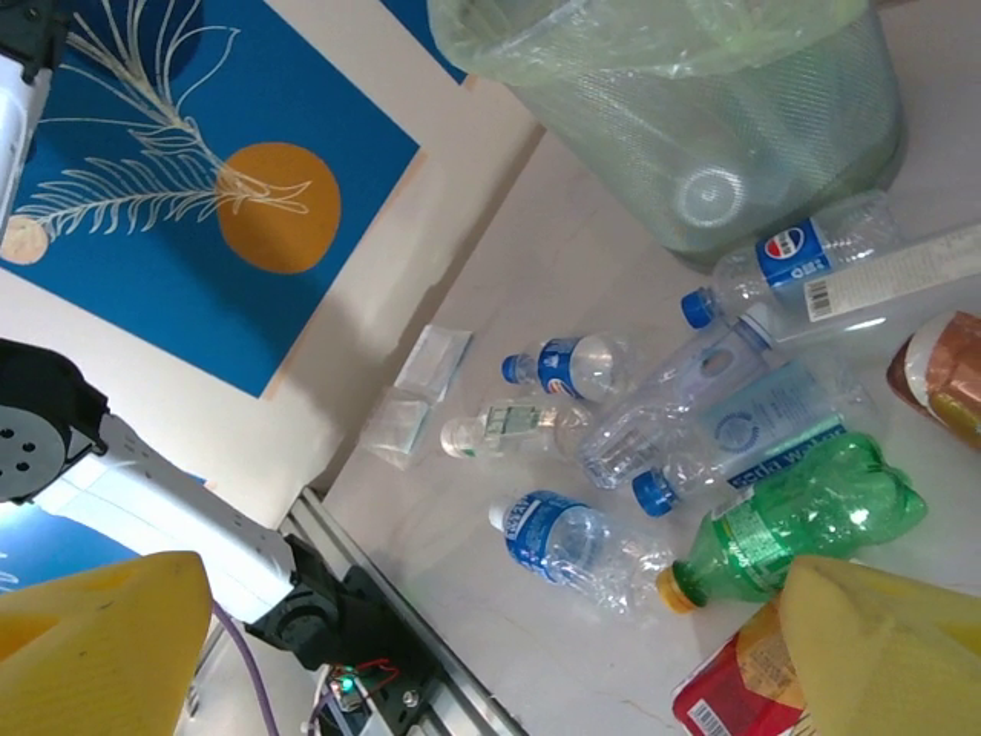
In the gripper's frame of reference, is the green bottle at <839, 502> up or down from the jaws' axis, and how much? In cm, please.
It's 13.9 cm down.
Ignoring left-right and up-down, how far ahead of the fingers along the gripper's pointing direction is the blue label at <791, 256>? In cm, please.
Close to 34.6 cm.
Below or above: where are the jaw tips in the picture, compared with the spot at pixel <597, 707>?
In the picture, the jaw tips are above the spot at pixel <597, 707>.
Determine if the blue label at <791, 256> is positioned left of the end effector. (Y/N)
N
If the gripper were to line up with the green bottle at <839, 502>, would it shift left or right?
Pretty sure it's right.
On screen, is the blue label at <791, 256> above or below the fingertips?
The blue label at <791, 256> appears above the fingertips in the frame.
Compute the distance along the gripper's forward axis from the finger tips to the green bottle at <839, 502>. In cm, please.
It's 19.0 cm.
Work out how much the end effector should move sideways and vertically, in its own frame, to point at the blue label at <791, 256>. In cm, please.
Shift 21.0 cm right and 4.8 cm down.
